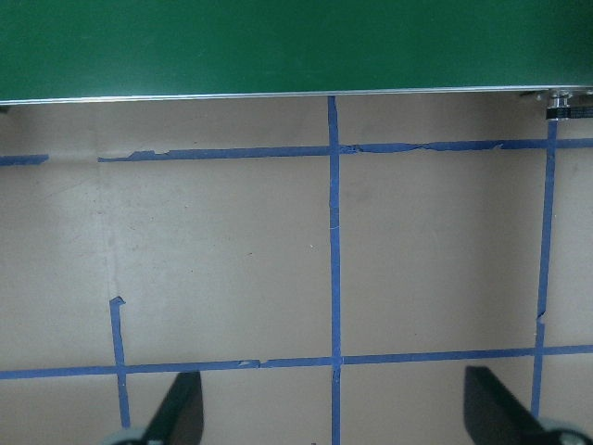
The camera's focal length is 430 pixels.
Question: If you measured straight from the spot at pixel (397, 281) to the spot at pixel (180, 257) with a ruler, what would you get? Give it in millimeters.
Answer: Roughly 246 millimeters

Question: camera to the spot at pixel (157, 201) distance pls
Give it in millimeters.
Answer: Roughly 466 millimeters

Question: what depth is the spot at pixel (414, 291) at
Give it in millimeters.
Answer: Roughly 491 millimeters

